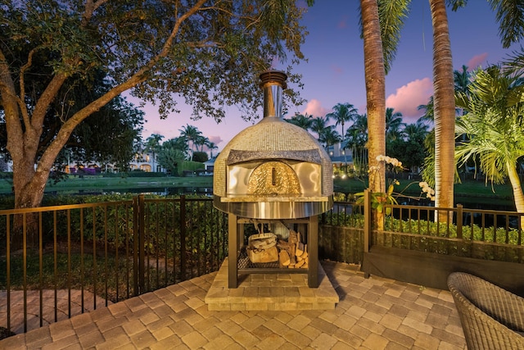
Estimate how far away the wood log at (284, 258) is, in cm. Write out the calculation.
Endpoints: (284, 249), (284, 266)
Real size ~ 23.9 cm
Apparent size = 266 - 249 = 17 px
Focal length ~ 220 px
Distance = focal length * real size / apparent size = 220 * 23.9 / 17 = 309.3 cm
